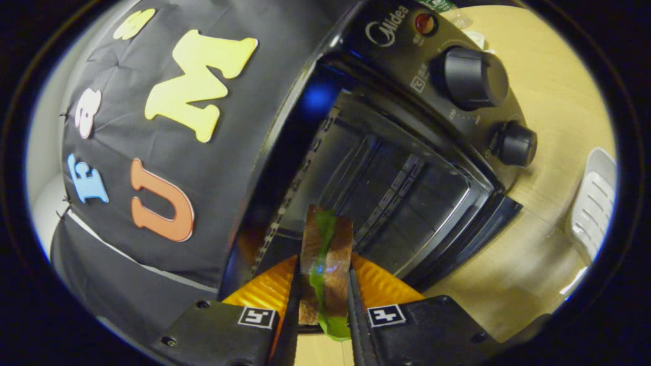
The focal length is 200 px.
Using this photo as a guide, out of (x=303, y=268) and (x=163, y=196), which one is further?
(x=163, y=196)

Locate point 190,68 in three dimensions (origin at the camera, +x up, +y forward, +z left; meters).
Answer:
(0.332, 0.337, 0.344)

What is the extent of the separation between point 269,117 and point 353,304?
0.48m

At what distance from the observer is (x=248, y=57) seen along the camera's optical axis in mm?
377

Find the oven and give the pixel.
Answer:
[416, 155]

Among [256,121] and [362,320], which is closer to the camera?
[362,320]

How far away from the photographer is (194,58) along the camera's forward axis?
0.32 meters

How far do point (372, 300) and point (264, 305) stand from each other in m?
0.05

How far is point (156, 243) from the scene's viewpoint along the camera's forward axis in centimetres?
48.4

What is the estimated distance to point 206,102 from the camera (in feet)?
1.37

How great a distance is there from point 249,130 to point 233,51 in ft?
0.82

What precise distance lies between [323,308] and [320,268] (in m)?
0.03

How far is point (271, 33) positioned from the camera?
33.9 centimetres

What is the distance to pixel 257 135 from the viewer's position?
46.9 cm

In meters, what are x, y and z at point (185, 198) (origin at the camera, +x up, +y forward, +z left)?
(-0.057, 0.485, 0.413)

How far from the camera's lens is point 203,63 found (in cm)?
34.4

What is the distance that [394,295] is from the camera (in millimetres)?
86

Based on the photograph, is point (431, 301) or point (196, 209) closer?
point (431, 301)

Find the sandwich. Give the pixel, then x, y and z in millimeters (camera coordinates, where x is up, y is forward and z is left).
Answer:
(325,261), at (-56, 118, 0)
